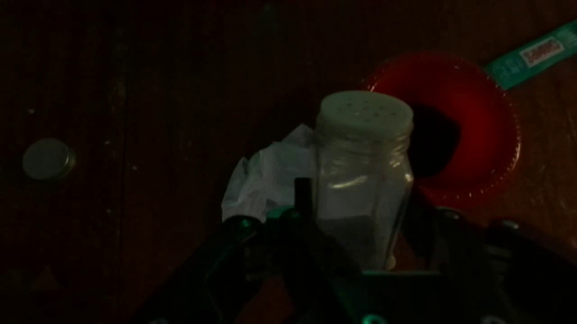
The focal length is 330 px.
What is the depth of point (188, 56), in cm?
36.0
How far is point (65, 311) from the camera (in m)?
0.29
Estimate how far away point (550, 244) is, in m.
0.11
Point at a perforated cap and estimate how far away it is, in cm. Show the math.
Position in the image: (367, 115)
Edge pixels: (320, 107), (412, 122)
Size in pixels = sqrt((412 - 320)^2 + (122 - 107)^2) = 93 px
Actual size ≈ 3.8 cm
Depth = focal length * actual size / size in pixels = 330 * 3.8 / 93 = 13.5 cm
